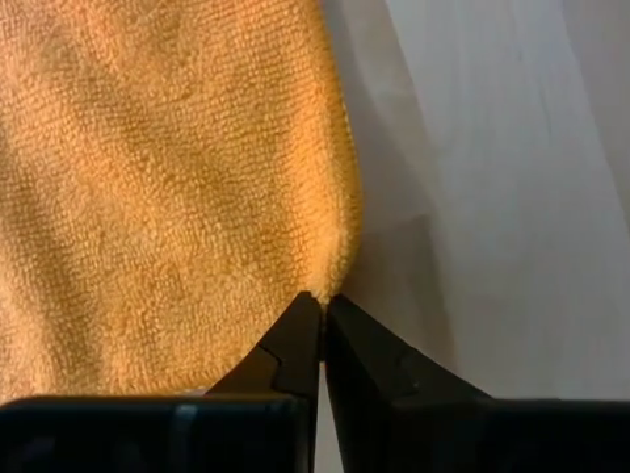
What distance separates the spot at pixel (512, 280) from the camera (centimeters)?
around 12.0 centimeters
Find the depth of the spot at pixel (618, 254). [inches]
around 4.7 inches
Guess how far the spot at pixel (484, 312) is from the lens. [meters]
around 0.120 meters
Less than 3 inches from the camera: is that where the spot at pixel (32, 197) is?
no
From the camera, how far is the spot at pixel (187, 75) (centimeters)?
around 11.2 centimeters
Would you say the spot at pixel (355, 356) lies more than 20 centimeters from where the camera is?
no
